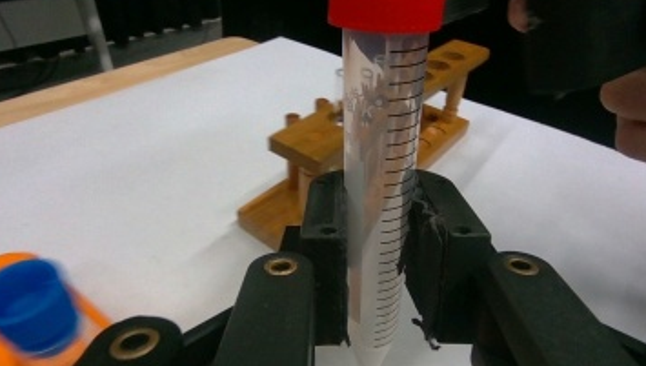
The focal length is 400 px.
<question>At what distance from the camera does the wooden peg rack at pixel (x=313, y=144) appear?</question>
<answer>approx. 0.206 m</answer>
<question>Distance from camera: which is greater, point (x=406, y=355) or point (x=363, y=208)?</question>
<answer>point (x=406, y=355)</answer>
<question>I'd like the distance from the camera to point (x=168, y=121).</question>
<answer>approx. 0.383 m</answer>
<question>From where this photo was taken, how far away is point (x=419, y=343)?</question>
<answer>approx. 0.212 m</answer>
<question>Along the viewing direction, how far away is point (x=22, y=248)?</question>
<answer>approx. 0.250 m</answer>
